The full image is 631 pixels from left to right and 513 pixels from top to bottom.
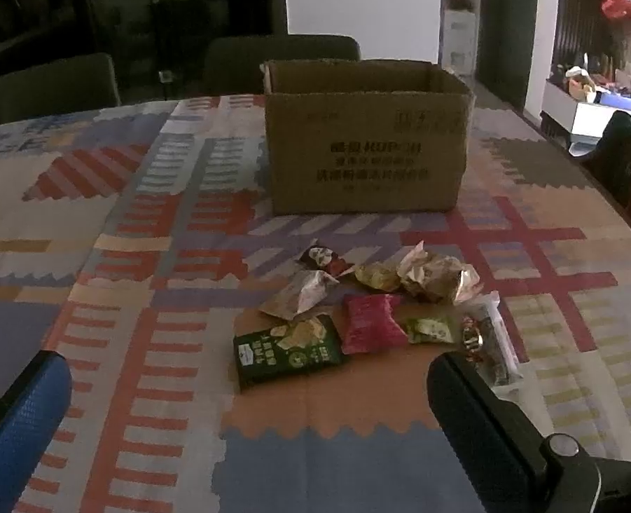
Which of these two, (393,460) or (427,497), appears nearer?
(427,497)

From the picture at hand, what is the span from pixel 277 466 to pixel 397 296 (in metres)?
0.18

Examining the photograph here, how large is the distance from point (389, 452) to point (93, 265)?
36.0 cm

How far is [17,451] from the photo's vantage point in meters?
0.07

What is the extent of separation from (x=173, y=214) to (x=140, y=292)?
14.1cm

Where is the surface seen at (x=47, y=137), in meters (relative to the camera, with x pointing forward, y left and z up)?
(0.734, 0.542, 0.244)

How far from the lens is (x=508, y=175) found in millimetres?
605

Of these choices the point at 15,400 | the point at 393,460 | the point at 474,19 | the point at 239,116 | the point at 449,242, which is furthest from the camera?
the point at 474,19

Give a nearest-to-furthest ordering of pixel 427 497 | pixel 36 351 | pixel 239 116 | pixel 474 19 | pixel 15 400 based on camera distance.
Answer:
pixel 15 400 < pixel 427 497 < pixel 36 351 < pixel 239 116 < pixel 474 19

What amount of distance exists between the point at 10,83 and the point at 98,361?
94.4 cm

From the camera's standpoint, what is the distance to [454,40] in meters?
3.33

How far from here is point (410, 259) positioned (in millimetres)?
408

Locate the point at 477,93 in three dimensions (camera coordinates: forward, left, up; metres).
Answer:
(3.241, -1.397, 1.318)

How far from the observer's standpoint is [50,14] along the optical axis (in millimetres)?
1449

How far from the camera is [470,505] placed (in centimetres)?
25.2

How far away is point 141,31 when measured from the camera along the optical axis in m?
1.49

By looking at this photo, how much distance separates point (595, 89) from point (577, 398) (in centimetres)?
242.8

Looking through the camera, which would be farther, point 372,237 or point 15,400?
point 372,237

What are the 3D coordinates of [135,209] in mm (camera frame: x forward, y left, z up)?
(522, 233, 61)

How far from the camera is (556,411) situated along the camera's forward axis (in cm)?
30.6

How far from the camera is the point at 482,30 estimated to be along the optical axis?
10.531 feet

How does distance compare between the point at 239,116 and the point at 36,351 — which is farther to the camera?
the point at 239,116

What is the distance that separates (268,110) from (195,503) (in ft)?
1.20
